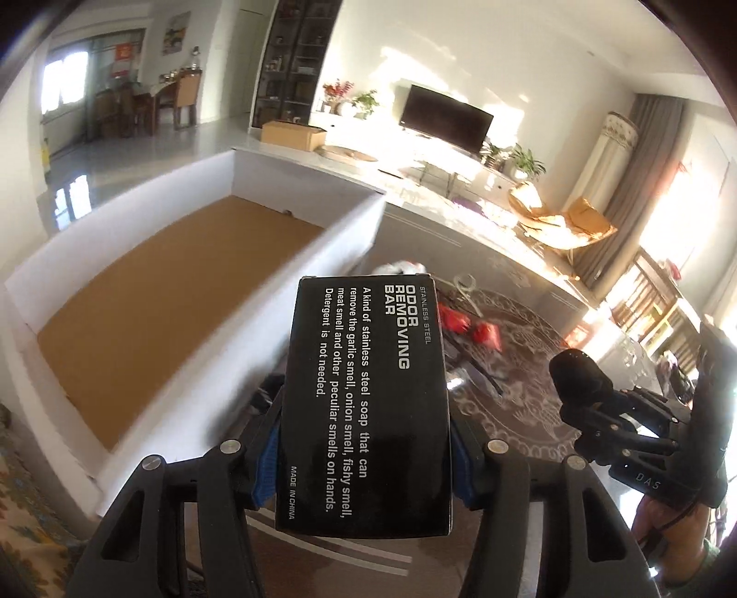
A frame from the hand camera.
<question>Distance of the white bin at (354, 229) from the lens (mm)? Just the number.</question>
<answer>317</answer>
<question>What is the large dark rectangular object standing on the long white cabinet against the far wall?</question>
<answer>A television</answer>
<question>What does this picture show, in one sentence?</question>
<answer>A gripper holds up a small packaged item in a sunlit living room, with a large open box and a patterned table behind it.</answer>
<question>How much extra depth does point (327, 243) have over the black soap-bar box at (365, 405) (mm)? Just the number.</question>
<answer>170</answer>
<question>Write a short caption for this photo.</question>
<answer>A gripper holds a boxed item above a table in a bright living room.</answer>
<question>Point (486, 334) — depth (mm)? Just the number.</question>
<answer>360</answer>
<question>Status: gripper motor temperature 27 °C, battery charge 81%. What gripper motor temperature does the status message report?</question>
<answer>The gripper motor temperature is 27 °C.</answer>
